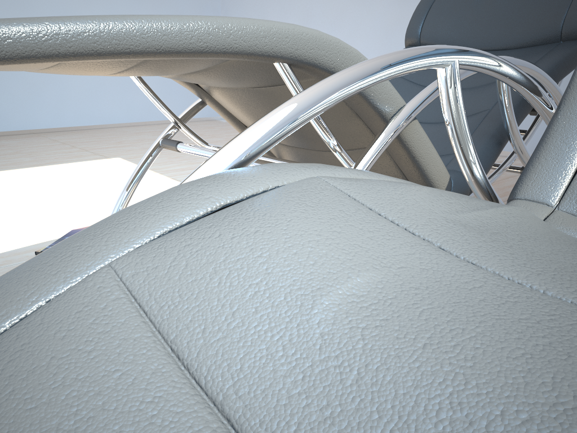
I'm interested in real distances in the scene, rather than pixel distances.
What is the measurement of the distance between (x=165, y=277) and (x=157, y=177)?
2.82 m

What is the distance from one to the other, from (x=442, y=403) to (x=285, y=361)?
0.08 m

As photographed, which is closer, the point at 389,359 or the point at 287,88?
the point at 389,359

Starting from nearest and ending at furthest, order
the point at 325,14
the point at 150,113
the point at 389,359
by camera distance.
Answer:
the point at 389,359 < the point at 325,14 < the point at 150,113

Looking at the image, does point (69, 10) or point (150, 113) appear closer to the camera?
point (69, 10)

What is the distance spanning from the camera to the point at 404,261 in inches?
12.2

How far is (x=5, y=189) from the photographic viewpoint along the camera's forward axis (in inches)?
107

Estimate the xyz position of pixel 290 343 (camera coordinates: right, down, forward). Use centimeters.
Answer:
(0, 6, 25)

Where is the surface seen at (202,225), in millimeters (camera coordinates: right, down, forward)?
(-59, 6, 346)

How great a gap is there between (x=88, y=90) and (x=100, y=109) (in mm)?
224

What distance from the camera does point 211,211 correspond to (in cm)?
38

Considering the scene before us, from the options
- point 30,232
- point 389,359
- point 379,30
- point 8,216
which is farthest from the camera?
point 379,30

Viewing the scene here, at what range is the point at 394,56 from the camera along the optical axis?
64 centimetres

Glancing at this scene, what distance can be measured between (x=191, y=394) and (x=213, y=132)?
5.08 m

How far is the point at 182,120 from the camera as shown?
1535 millimetres

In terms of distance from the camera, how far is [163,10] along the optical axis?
5.63 m

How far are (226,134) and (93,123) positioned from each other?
5.05 ft

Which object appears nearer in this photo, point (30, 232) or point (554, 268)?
point (554, 268)

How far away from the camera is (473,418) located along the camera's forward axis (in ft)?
0.64

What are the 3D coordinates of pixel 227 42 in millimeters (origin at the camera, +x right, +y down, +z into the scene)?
(-93, -267, 768)

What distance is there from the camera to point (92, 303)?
0.96ft

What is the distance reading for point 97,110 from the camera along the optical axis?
539cm

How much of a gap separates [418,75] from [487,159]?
0.64 metres
